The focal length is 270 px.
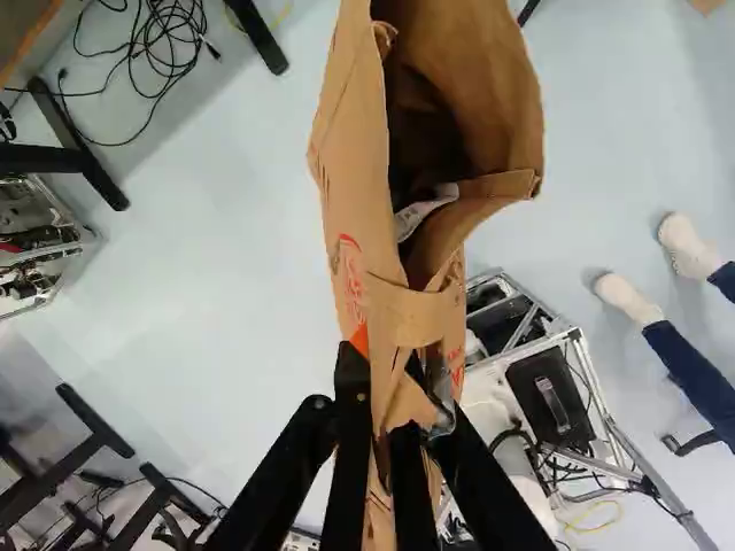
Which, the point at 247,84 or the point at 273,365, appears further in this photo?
the point at 273,365

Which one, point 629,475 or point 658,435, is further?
point 658,435

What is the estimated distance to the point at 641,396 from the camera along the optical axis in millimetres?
1237

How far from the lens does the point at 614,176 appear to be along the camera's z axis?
0.973m

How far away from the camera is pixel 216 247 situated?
118.7 cm

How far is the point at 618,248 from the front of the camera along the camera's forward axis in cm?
105.1

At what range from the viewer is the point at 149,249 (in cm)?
121.8

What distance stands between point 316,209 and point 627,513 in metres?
2.372

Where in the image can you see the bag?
[345,218]

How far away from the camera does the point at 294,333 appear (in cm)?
129.6

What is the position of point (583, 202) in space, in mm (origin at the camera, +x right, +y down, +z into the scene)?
(766, -312, 1011)

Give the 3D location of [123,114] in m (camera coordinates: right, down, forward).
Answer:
(-0.996, -0.675, 1.042)

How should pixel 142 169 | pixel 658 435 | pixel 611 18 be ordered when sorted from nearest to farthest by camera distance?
pixel 611 18 → pixel 142 169 → pixel 658 435

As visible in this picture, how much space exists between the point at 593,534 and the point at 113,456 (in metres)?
3.017

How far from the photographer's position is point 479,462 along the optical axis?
3.87 inches

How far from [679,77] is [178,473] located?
3.049 m

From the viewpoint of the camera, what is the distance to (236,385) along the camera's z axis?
1.423 metres

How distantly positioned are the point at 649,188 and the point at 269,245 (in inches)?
57.97
